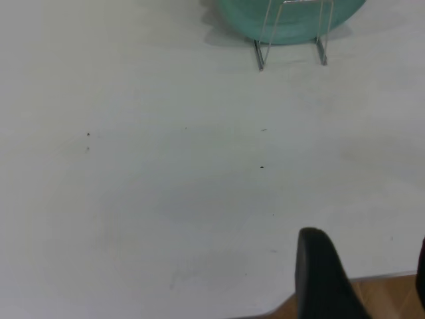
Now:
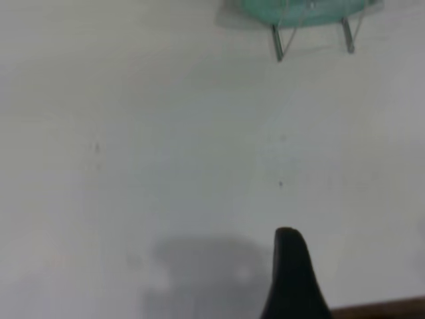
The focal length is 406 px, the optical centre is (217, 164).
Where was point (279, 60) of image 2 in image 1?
[260, 69]
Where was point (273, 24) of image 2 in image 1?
[255, 42]
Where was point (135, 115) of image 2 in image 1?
[127, 111]
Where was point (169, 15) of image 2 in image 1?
[164, 36]
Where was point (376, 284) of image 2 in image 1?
[361, 264]
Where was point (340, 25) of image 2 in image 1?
[314, 44]
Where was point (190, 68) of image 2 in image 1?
[181, 75]
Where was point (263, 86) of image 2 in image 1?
[246, 89]
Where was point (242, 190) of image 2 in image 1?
[226, 175]
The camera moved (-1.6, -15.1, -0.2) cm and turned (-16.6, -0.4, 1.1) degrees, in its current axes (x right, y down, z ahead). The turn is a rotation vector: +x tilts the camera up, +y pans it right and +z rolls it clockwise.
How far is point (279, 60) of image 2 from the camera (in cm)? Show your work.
In image 1: (260, 69)
Lens distortion: small
Corrected for the turn = (260, 69) rotated by (16.6, 0.4, -1.1) degrees = (265, -69)
Parallax in y = -69 - 60 = -129 px
Pixels from centre = -69 - 164 = -233 px
Depth = (focal length · move down - pixels from centre · move ahead) / parallax = (406 · (-15.1) - (-233) · (-0.2)) / (-129) = (-6130.6 - 46.6) / (-129) = -6177.2 / (-129) = 47.9 cm
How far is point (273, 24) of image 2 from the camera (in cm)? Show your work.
In image 1: (255, 42)
Lens distortion: small
Corrected for the turn = (255, 42) rotated by (16.6, 0.4, -1.1) degrees = (260, -104)
Parallax in y = -104 - 24 = -128 px
Pixels from centre = -104 - 164 = -268 px
Depth = (focal length · move down - pixels from centre · move ahead) / parallax = (406 · (-15.1) - (-268) · (-0.2)) / (-128) = (-6130.6 - 53.6) / (-128) = -6184.2 / (-128) = 48.3 cm
